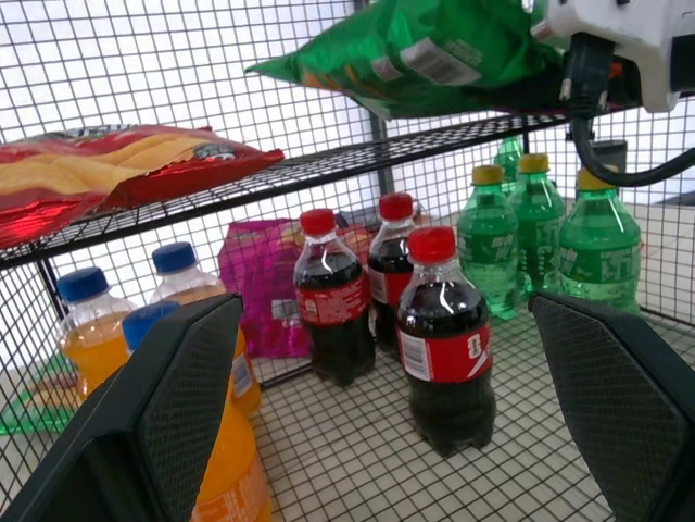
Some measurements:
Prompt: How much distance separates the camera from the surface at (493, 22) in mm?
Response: 193 mm

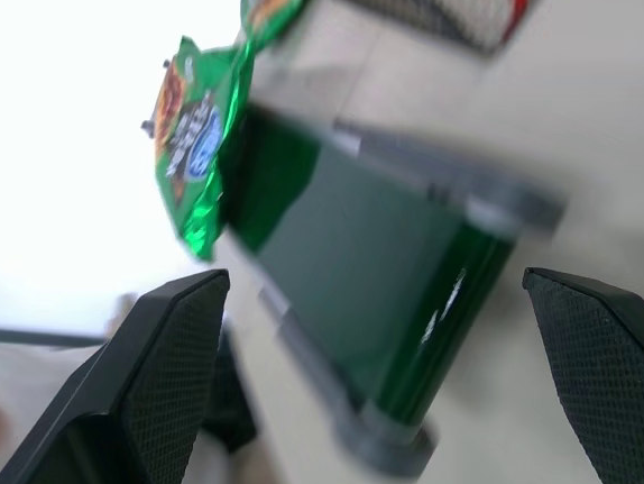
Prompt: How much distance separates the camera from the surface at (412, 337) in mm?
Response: 146 mm

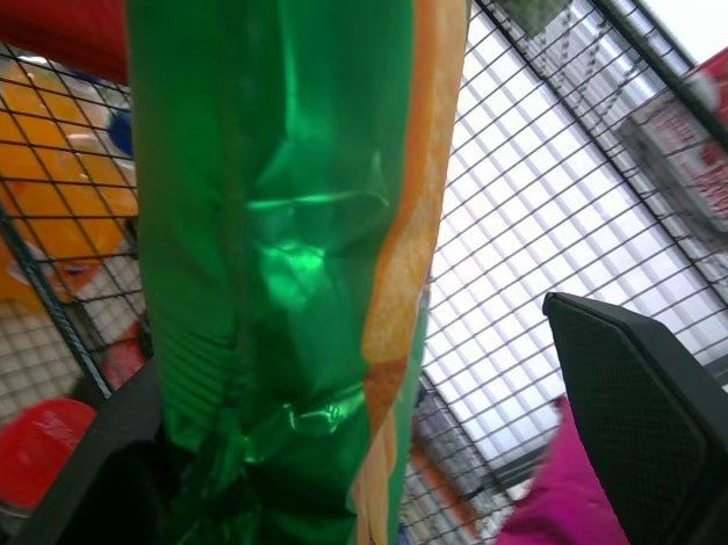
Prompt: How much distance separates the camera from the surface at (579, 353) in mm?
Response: 89 mm

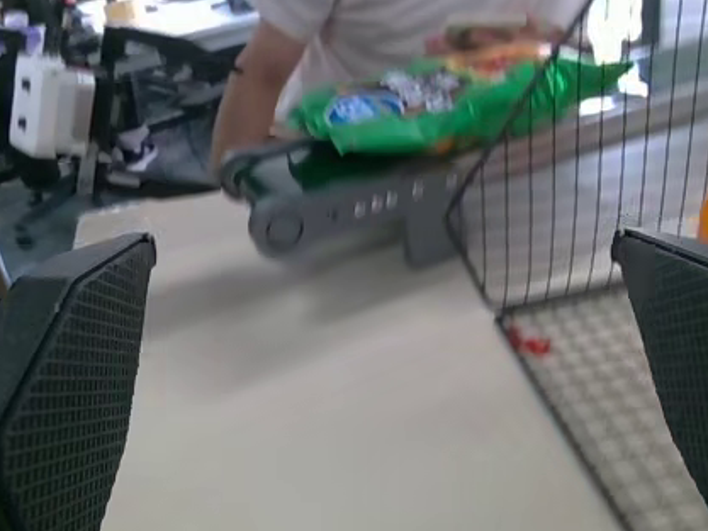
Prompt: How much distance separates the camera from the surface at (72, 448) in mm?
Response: 69 mm

